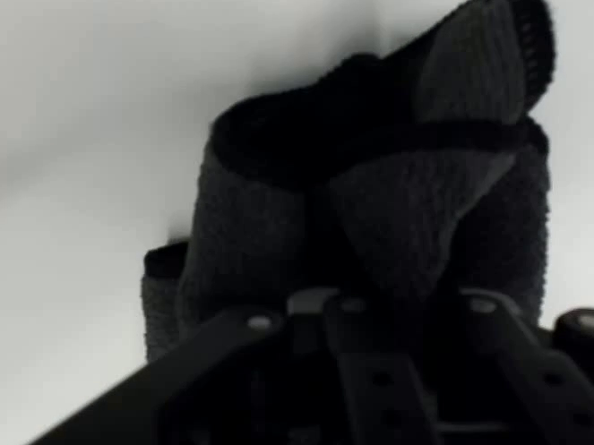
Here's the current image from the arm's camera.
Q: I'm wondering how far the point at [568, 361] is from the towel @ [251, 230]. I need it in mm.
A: 67 millimeters or so.
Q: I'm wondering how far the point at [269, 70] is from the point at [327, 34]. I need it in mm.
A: 21 millimeters or so.
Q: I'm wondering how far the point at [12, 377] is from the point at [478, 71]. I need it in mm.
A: 173 millimeters or so.
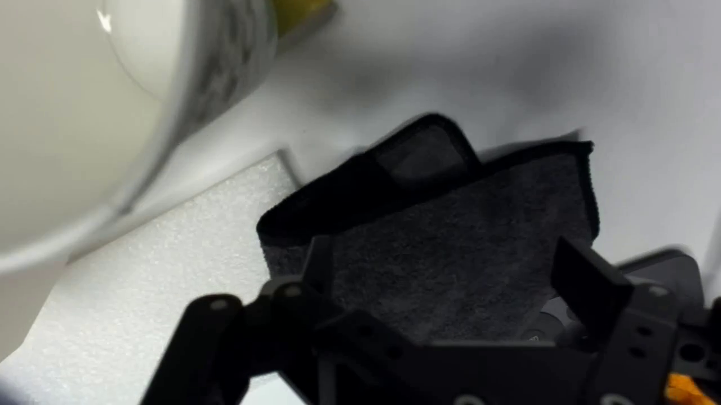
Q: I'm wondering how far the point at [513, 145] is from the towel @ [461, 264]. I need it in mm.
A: 68 millimeters or so.
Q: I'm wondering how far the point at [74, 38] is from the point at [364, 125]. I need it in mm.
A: 123 millimeters or so.
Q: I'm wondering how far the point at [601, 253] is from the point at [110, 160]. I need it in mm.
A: 240 millimeters or so.
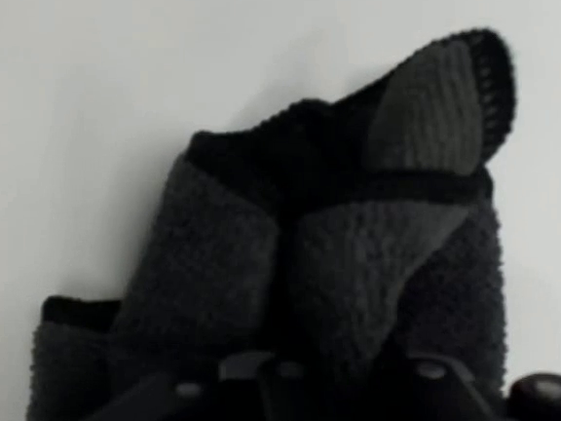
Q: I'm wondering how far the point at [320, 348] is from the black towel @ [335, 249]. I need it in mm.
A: 19 millimeters or so.
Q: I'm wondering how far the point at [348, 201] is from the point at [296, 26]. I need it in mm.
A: 80 millimeters or so.
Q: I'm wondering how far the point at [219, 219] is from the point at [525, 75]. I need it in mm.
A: 106 millimeters or so.
